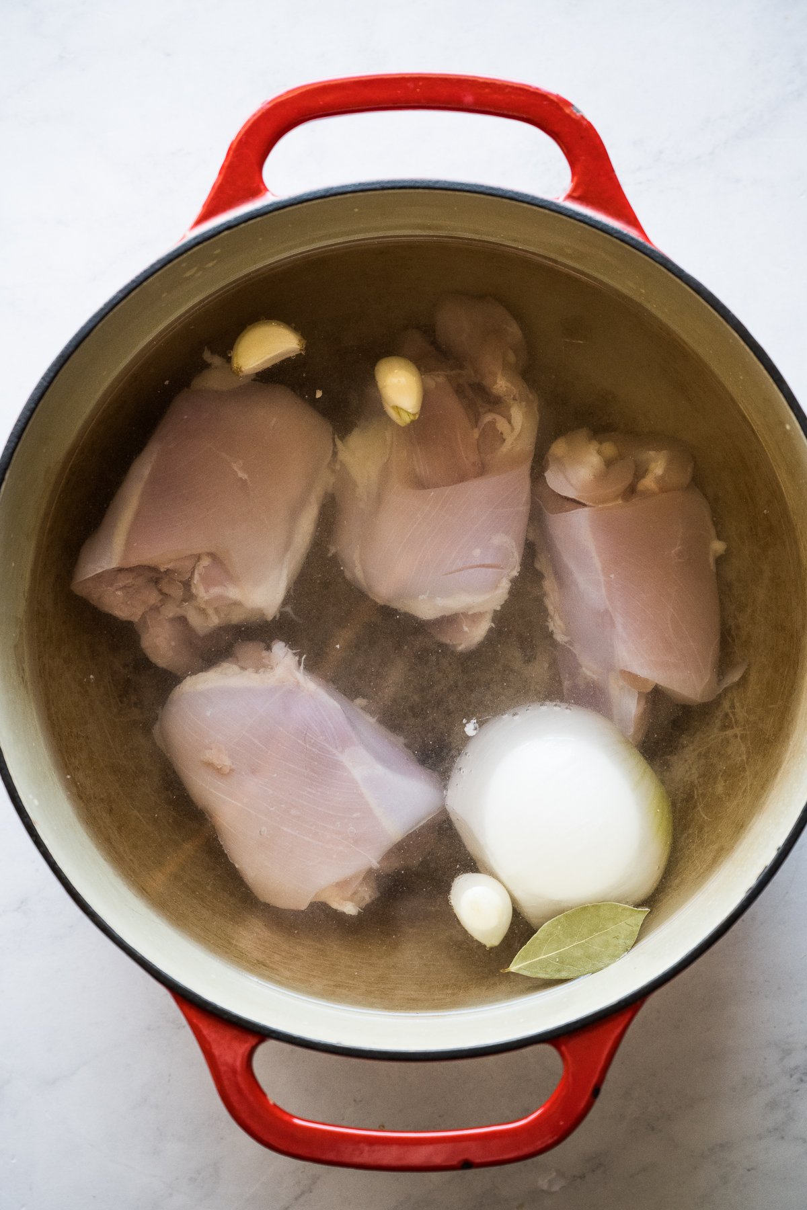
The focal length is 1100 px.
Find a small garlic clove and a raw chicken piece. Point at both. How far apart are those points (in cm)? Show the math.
Small garlic clove: pixel (264, 346), depth ≈ 39.1 cm
Raw chicken piece: pixel (445, 479), depth ≈ 40.2 cm
Difference in the image plane ≈ 7.9 cm
Depth difference = 40.2 - 39.1 = 1.1 cm
Straight-line distance = √(difference in the image plane² + depth difference²) = √(7.9² + 1.1²) = 8.0 cm
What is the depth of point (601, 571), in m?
0.40
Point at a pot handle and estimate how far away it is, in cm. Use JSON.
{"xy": [407, 1143], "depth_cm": 32.1}
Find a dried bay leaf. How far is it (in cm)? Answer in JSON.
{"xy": [580, 942], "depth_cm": 37.4}
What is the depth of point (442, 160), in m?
0.40
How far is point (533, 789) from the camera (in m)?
0.39
